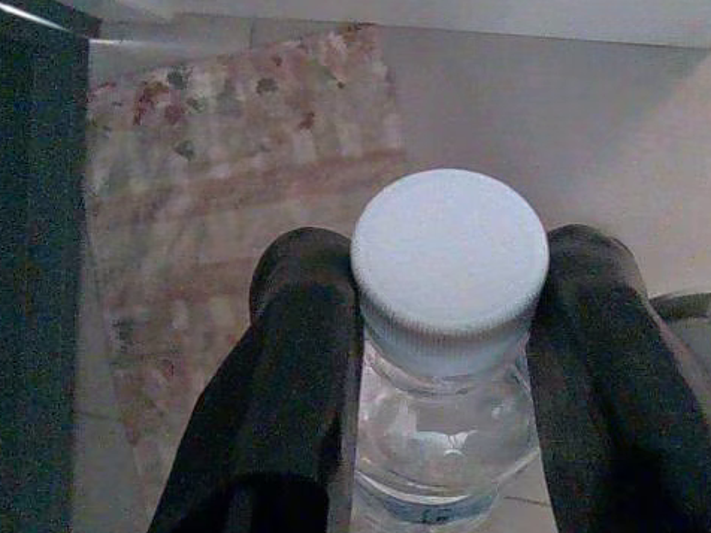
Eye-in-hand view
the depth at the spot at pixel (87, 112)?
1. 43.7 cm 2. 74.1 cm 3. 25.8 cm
2

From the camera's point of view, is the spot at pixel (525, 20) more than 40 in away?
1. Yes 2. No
2

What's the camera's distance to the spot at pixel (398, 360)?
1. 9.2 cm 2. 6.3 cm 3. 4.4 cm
1

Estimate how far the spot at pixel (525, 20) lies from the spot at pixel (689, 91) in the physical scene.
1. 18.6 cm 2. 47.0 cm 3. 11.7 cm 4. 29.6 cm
1

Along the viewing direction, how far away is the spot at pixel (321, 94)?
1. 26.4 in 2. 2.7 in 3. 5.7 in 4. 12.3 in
1

